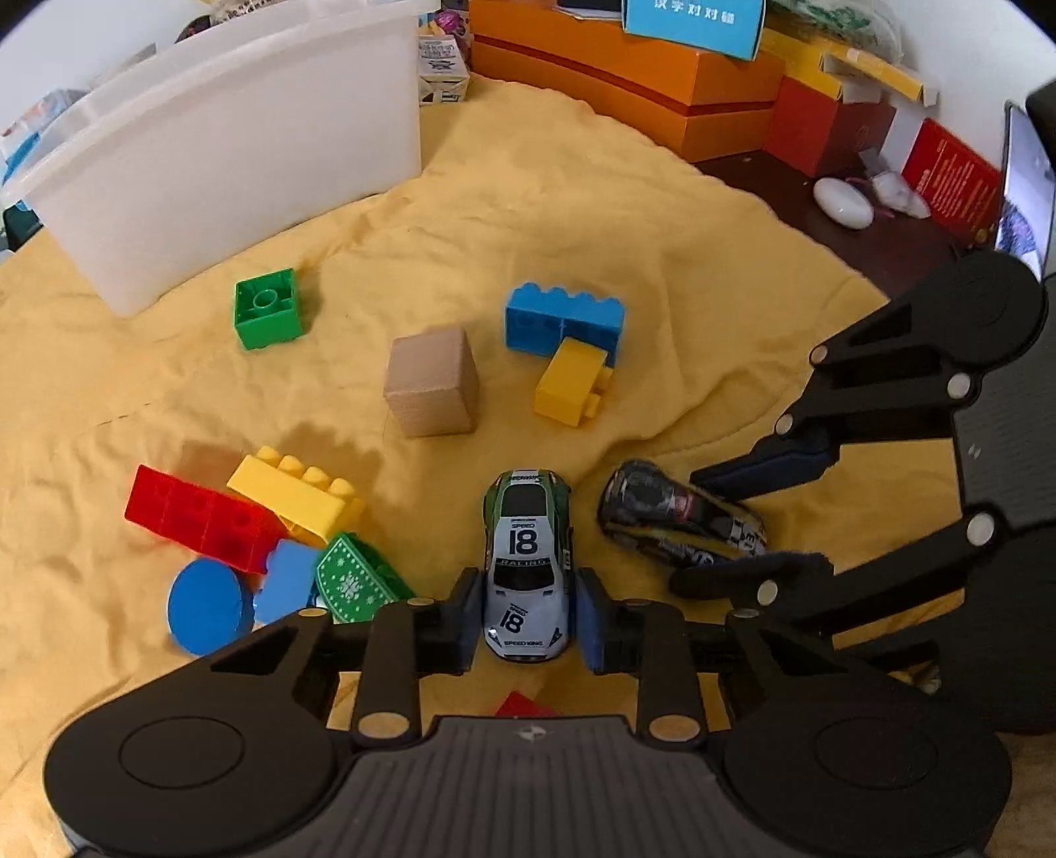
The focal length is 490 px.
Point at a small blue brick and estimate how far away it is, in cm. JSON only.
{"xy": [540, 320], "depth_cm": 19.9}
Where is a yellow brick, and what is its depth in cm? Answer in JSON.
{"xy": [573, 383], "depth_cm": 19.0}
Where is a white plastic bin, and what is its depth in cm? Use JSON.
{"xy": [284, 114], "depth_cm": 19.7}
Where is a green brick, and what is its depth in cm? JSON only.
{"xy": [265, 302], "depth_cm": 20.8}
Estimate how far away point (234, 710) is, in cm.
5.5
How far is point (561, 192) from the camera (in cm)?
26.9
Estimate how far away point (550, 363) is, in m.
0.195
